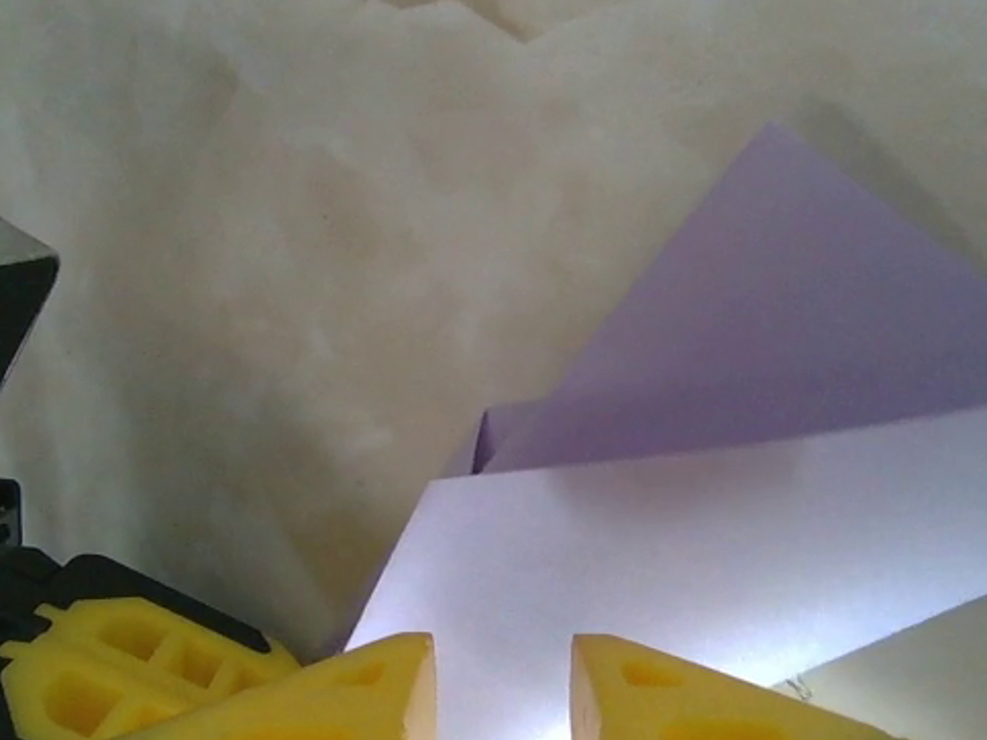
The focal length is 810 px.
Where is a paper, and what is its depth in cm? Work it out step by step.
Pixel: (818, 439)
Opposite edges: (658, 261), (823, 661)
Apparent size = sqrt((823 - 658)^2 + (661 - 261)^2) = 433 px
Actual size ≈ 6.3 cm
Depth = focal length * actual size / apparent size = 810 * 6.3 / 433 = 11.8 cm
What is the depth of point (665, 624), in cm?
11.4
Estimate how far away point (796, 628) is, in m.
0.111
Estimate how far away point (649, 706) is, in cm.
7.2
